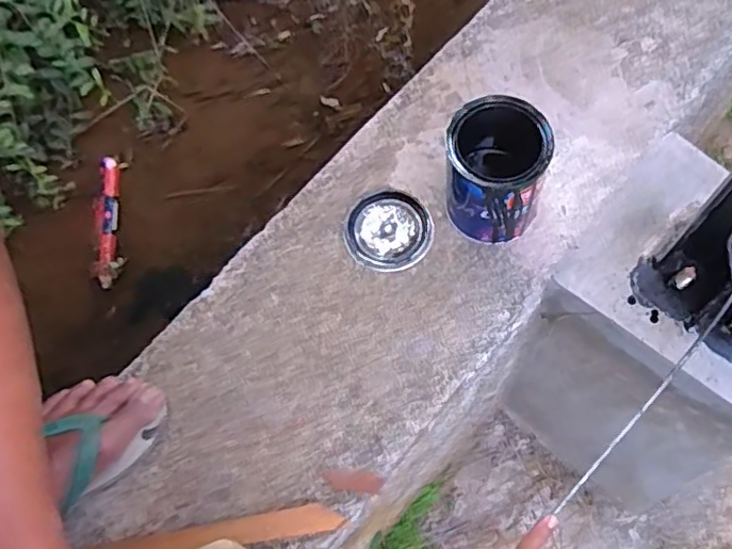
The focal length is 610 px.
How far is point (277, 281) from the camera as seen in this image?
28.92 inches

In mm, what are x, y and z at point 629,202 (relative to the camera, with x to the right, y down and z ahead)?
(323, -89, 726)

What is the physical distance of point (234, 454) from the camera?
2.183ft

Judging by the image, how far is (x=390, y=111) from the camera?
0.81 meters

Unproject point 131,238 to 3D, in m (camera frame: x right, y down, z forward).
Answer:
(-0.548, -0.076, 1.624)

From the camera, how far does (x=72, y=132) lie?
167.1cm

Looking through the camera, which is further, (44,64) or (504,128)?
(44,64)

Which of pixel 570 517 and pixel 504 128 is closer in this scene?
pixel 504 128

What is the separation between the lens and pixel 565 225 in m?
0.72

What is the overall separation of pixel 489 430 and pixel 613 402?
39.0 centimetres

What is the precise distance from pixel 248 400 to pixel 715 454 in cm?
59.2

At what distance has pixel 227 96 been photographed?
172.5cm

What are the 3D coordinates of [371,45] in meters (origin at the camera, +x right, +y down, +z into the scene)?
(0.030, -0.598, 1.740)

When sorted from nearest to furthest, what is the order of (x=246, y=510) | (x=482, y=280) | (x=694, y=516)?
1. (x=246, y=510)
2. (x=482, y=280)
3. (x=694, y=516)

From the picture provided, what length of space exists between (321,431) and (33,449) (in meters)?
0.34

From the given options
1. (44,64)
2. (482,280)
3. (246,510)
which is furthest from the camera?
(44,64)

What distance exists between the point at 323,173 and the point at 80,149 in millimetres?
1099

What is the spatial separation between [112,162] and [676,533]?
1.55 meters

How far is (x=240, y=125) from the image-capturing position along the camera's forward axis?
5.544ft

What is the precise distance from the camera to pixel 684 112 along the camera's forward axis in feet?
2.56

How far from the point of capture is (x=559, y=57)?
81.8cm

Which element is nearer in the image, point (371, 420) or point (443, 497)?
point (371, 420)

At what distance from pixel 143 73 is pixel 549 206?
4.130ft
